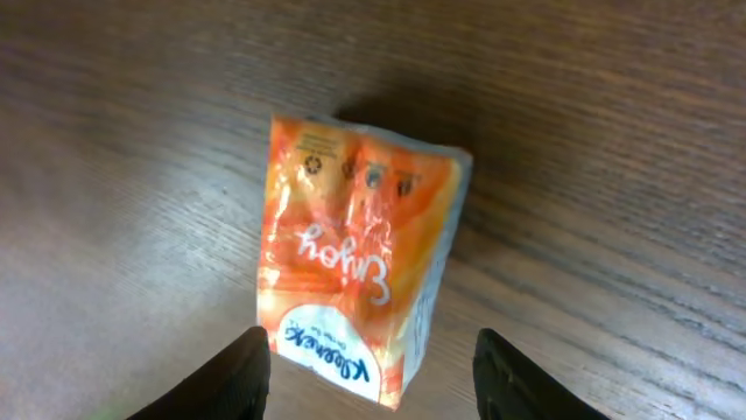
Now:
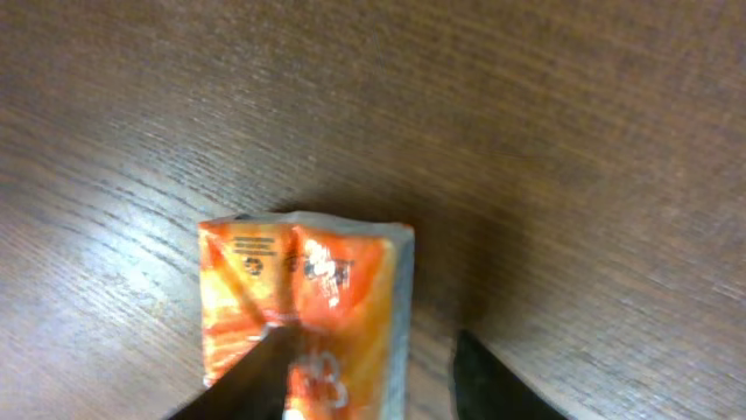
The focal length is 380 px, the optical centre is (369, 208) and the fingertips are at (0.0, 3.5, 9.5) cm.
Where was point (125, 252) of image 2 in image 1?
[194, 169]
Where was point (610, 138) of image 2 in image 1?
out of view
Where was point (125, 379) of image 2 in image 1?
[212, 284]
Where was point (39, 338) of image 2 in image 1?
[136, 260]
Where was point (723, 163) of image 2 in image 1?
out of view
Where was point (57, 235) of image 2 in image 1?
[137, 164]
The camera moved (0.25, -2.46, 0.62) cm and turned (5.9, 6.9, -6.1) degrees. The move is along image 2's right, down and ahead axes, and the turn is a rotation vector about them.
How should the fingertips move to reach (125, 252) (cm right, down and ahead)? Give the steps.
Same point in image 1: (194, 169)
Lens distortion: small
Without the rotation = (194, 169) rotated by (-5.9, -6.9, 6.1) degrees = (140, 185)
Parallax in y = 185 - 252 = -67 px
Pixels from centre = 185 - 208 = -23 px
Depth = (focal length * move down - pixels from centre * move ahead) / parallax = (380 * (-2.46) - (-23) * 0.62) / (-67) = (-934.8 - (-14.26)) / (-67) = -920.54 / (-67) = 13.7 cm
Right of the camera = (x - centre x) * depth / focal length = (125 - 369) * 13.7 / 380 = -8.8 cm
Down from the camera = (y - centre y) * depth / focal length = (252 - 208) * 13.7 / 380 = 1.6 cm
Offset = (right, down, depth) - fingertips = (-8.8, 1.6, 13.7) - (0.0, 3.5, 9.5) = (-8.8, -1.9, 4.2) cm
If I closed now, would that point be between the fingertips? no
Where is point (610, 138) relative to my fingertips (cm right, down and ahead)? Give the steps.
Same point in image 1: out of view, so can't triangulate
Estimated depth ≈ 8.8 cm
Right of the camera = (x - centre x) * depth / focal length = (610 - 369) * 8.8 / 380 = 5.6 cm
Down from the camera = (y - centre y) * depth / focal length = (138 - 208) * 8.8 / 380 = -1.6 cm
Offset = (right, down, depth) - fingertips = (5.6, -1.6, 8.8) - (0.0, 3.5, 9.5) = (5.6, -5.1, -0.7) cm
If I closed now, would that point be between the fingertips? no
